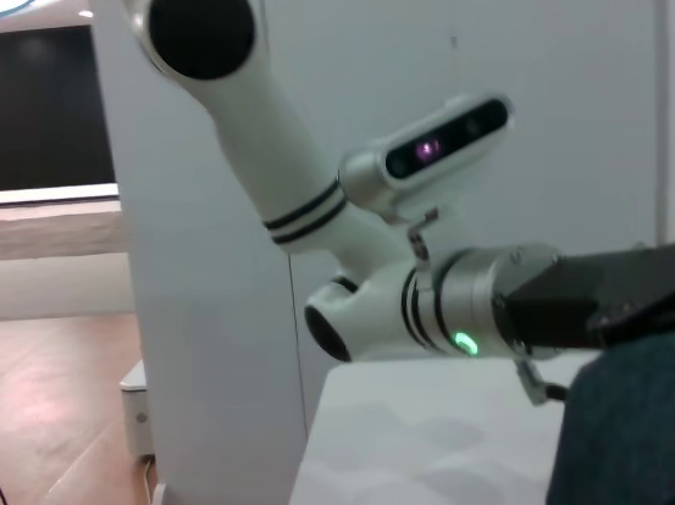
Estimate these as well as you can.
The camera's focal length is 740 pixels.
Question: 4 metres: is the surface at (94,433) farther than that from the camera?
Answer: No.

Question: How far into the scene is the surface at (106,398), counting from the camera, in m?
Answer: Approximately 2.730 metres.

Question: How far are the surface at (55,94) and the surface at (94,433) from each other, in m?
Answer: Approximately 3.786 metres.

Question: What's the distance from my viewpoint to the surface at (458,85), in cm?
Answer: Approximately 144.3 centimetres.

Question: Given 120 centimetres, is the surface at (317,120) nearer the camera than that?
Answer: No.

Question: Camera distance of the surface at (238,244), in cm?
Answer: Approximately 161.5 centimetres.

